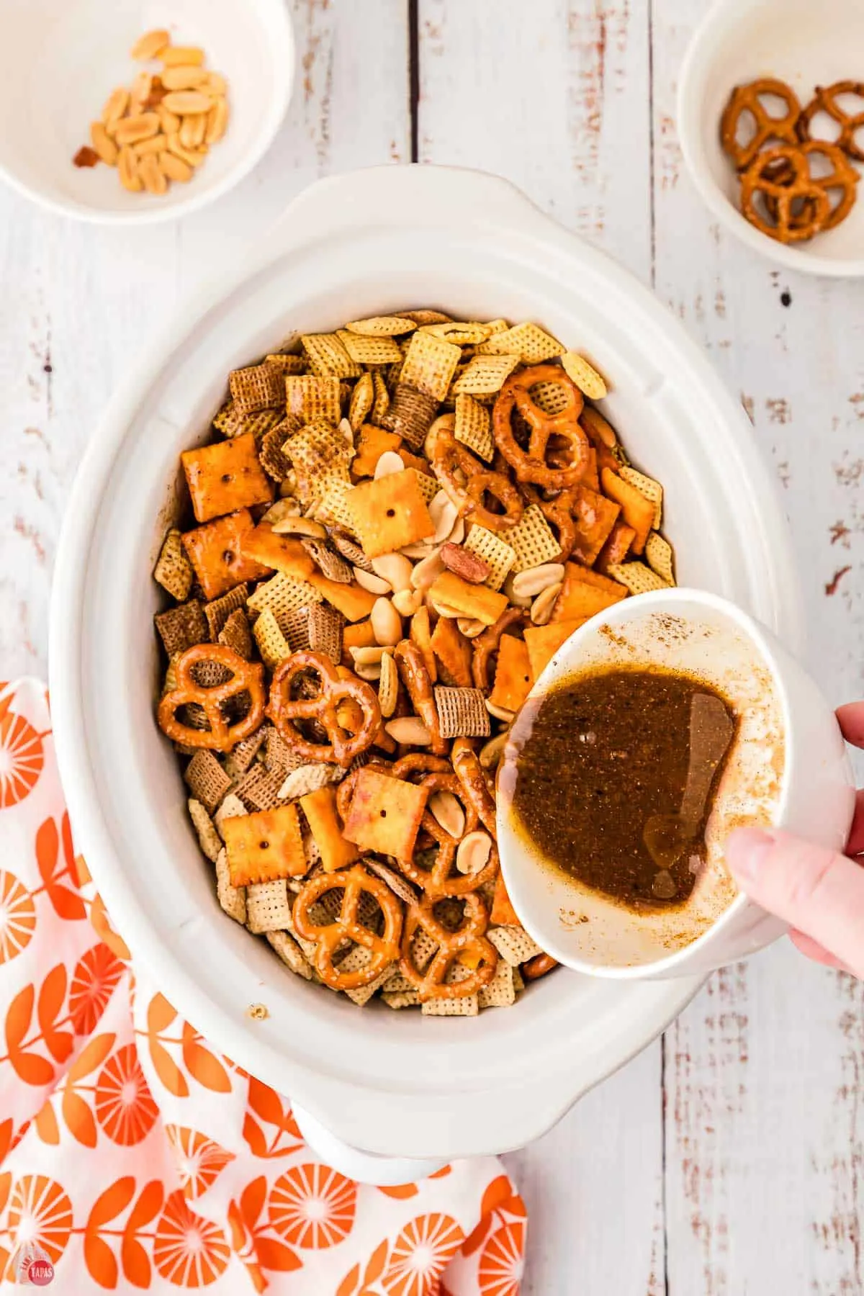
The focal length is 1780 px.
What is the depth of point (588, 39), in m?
0.66
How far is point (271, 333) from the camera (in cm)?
57.2
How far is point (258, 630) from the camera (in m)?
0.58
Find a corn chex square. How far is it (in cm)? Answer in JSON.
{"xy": [522, 343], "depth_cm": 58.4}
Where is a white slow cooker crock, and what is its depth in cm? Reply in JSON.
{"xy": [121, 665], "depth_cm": 55.5}
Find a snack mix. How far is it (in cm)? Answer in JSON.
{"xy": [387, 636], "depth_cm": 57.9}
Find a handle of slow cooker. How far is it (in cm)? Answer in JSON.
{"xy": [400, 202], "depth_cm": 56.0}
